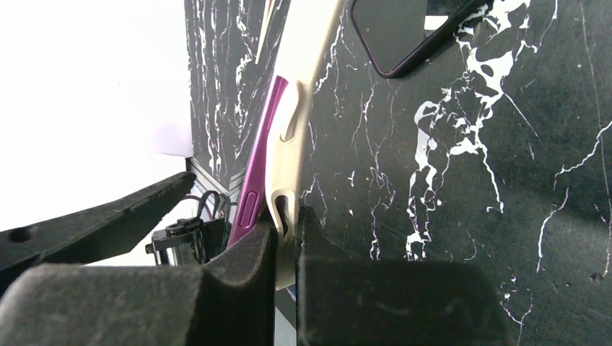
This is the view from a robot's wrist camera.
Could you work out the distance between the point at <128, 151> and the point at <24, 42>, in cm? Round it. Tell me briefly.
The distance from the point at <128, 151> to the point at <24, 42> is 24 cm.
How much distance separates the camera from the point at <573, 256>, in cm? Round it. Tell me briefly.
The depth of the point at <573, 256> is 17 cm.
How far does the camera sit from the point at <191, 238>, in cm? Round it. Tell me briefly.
The point at <191, 238> appears at a camera distance of 46 cm.
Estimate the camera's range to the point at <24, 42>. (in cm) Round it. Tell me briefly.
From the lens, the point at <24, 42> is about 52 cm away.
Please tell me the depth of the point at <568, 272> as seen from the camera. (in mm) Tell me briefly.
The point at <568, 272> appears at a camera distance of 172 mm.
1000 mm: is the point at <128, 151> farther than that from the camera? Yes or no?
No.
